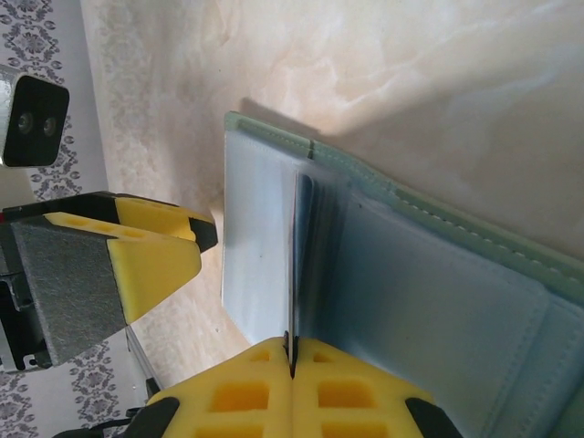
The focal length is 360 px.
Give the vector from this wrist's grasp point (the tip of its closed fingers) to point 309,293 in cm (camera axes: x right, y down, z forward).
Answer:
(0.5, -1.2, 2.7)

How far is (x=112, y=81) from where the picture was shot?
0.41 m

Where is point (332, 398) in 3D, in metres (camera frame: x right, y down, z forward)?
(0.008, 0.035, 0.071)

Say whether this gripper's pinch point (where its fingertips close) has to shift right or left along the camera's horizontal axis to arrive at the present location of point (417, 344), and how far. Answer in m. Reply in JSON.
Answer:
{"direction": "right", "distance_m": 0.030}

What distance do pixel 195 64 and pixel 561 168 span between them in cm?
19.1

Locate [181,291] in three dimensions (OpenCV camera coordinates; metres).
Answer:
(-0.096, 0.059, 0.309)

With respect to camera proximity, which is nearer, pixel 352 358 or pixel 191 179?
pixel 352 358

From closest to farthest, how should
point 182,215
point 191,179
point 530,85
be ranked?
1. point 530,85
2. point 182,215
3. point 191,179

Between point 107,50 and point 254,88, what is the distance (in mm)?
358

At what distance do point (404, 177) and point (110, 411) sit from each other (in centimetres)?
81.7

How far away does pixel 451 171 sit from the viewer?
0.09m

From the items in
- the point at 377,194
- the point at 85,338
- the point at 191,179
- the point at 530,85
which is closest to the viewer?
the point at 530,85

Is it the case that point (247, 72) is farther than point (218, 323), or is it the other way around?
point (218, 323)

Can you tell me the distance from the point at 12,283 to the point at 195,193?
0.12 m

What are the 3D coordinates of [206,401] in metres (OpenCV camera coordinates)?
(-0.015, 0.032, 0.063)

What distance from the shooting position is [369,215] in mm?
101

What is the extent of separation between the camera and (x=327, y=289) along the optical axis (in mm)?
118

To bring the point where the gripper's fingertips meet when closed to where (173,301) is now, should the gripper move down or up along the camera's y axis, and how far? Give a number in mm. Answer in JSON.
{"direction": "down", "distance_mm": 38}

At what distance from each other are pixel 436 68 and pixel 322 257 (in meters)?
0.06

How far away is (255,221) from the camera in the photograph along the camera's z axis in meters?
0.15

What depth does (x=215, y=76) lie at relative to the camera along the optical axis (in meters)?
0.18

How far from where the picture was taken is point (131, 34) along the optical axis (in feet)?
1.02

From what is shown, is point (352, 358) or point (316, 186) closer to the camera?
point (352, 358)

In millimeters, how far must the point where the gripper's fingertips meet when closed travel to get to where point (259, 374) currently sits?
24

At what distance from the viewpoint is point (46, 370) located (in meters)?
0.64

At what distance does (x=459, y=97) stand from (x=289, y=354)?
0.07 metres

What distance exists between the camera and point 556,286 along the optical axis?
6.5 cm
